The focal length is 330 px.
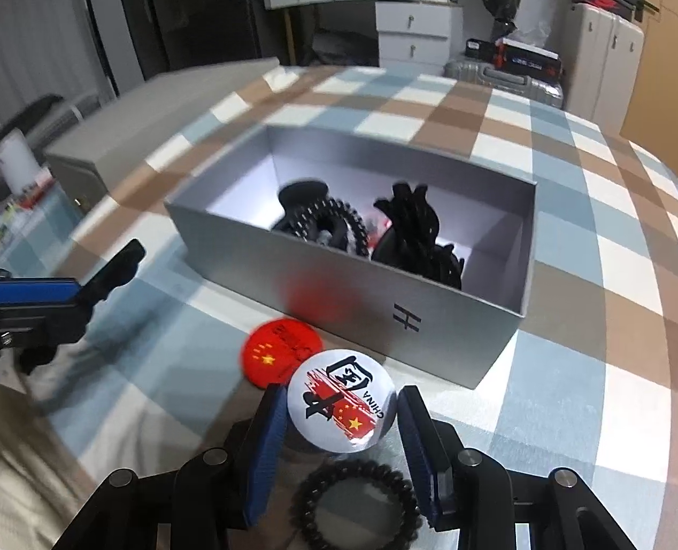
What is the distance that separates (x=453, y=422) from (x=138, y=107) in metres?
0.598

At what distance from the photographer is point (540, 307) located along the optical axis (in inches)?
6.73

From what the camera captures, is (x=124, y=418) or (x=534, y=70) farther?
(x=534, y=70)

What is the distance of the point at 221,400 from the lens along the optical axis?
151mm

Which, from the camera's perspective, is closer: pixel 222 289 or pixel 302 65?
pixel 222 289

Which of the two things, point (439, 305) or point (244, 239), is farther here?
point (244, 239)

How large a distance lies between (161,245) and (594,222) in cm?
36.2

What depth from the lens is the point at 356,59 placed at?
1.509 meters

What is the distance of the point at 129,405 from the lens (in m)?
0.150

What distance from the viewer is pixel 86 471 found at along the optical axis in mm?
120

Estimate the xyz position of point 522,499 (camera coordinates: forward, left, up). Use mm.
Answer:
(57, -45, -53)

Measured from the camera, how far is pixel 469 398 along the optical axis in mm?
142

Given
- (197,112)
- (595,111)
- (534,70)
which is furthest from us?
(595,111)

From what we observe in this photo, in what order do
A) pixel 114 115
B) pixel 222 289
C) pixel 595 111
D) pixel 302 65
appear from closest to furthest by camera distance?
pixel 222 289, pixel 114 115, pixel 595 111, pixel 302 65

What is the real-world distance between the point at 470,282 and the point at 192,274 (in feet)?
0.593

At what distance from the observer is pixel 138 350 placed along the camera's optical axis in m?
0.174

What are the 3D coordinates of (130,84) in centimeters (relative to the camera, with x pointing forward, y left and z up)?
(206.7, 177.5, 170.2)

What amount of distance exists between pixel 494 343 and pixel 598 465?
0.099 metres

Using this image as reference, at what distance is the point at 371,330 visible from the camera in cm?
14.9

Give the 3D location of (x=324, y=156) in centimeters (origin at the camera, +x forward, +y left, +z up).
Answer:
(21.0, 0.9, 7.9)

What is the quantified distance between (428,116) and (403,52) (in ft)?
4.079

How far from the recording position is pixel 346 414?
0.365 feet

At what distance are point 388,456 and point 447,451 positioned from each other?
0.060 metres
